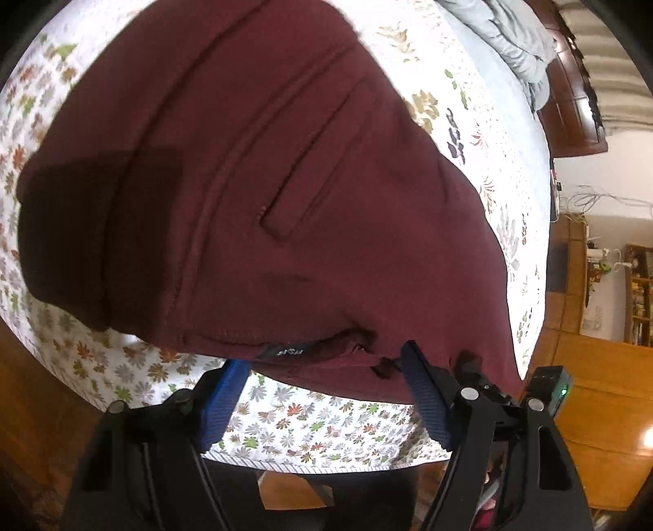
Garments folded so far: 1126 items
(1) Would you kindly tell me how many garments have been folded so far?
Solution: So far, 1126 items have been folded.
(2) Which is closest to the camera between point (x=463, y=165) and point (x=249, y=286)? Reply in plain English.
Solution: That would be point (x=249, y=286).
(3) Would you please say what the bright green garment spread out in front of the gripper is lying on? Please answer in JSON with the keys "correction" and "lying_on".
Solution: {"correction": "The garment is maroon, not bright green.", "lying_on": "a white bed covering with a leaf and flower print"}
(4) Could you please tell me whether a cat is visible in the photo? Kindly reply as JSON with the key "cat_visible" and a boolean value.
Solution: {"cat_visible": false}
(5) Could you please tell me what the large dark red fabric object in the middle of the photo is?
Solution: It is a piece of clothing with a slit pocket.
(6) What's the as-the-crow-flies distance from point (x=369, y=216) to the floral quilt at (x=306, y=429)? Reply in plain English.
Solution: approx 6.6 inches
